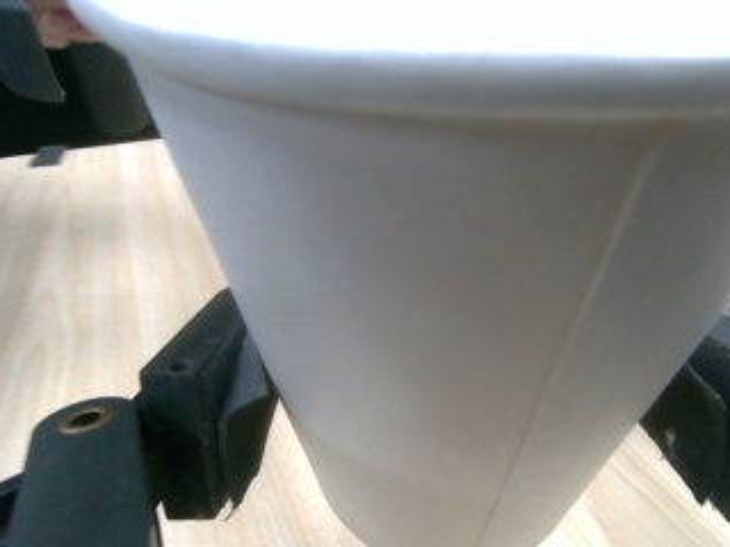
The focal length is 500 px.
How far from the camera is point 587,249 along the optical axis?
38 millimetres

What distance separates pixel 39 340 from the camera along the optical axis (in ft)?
0.81

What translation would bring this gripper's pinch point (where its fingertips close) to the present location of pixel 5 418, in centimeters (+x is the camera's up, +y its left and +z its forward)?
(-5.1, 15.9, 9.6)

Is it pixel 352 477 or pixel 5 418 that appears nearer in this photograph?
pixel 352 477

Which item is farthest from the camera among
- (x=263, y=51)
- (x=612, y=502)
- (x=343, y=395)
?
(x=612, y=502)

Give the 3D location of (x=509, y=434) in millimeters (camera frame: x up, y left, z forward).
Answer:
(-19, -17, 58)

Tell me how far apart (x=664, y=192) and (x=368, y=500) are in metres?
0.07

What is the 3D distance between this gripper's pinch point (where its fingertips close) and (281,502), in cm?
10.6

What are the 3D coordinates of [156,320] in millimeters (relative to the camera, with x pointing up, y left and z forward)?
(-24, 104, 258)

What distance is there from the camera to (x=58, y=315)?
26.3cm

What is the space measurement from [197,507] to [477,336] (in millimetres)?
45

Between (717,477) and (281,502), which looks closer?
(717,477)

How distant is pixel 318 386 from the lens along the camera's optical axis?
62 millimetres

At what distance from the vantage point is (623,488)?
17.1cm

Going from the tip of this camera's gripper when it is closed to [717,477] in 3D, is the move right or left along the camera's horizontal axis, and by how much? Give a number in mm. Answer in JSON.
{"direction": "right", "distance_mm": 29}

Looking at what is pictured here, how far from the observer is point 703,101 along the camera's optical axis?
30mm

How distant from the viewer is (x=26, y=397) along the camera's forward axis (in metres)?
0.22

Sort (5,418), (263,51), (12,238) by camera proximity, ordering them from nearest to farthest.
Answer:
(263,51), (5,418), (12,238)

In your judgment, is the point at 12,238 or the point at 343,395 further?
the point at 12,238

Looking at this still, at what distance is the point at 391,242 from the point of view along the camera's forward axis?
1.62 inches

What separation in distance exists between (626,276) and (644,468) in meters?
0.17

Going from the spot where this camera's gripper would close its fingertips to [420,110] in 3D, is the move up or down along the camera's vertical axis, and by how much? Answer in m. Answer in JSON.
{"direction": "up", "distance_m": 0.017}

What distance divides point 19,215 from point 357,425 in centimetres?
37.9

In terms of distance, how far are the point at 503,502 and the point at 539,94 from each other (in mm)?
60

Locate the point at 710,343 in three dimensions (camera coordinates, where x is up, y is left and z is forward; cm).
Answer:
(-1.0, -4.8, 6.5)

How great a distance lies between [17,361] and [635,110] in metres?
0.27

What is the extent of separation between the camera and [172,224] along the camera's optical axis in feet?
1.12
